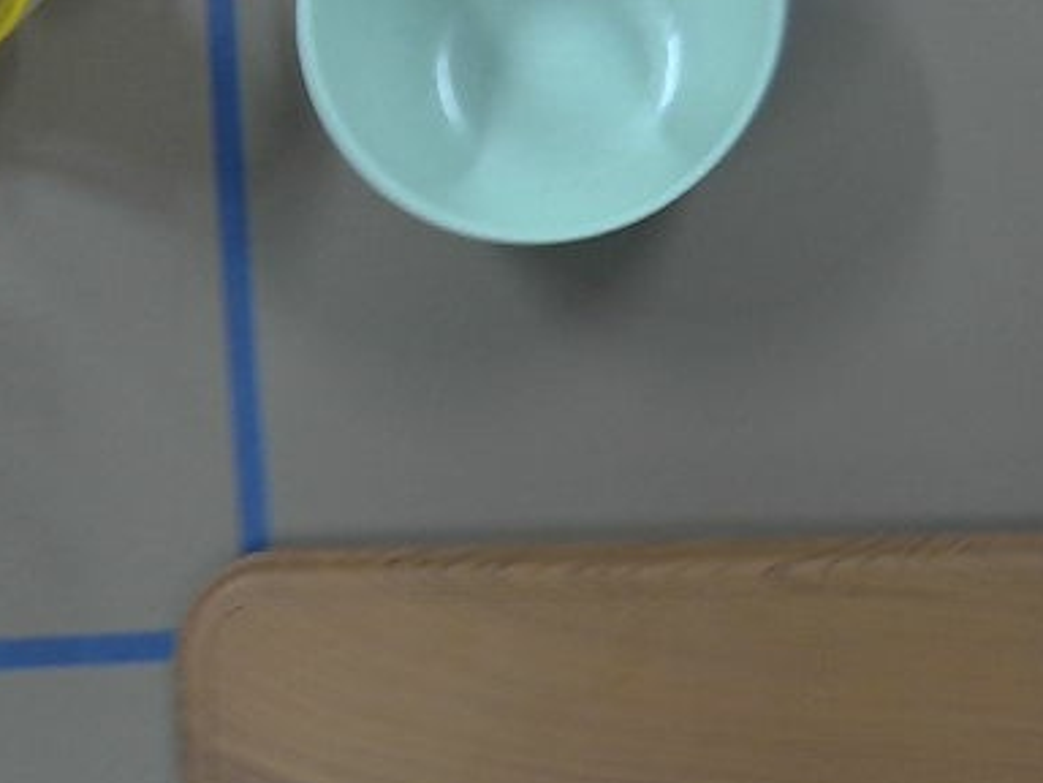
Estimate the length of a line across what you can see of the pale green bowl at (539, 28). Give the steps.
Real span ~ 13.5 cm
Edges: (300, 5), (786, 5)
Apparent span = 786 - 300 = 486 px
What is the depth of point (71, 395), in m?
0.42
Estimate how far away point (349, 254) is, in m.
0.41
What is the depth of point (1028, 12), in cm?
38.4
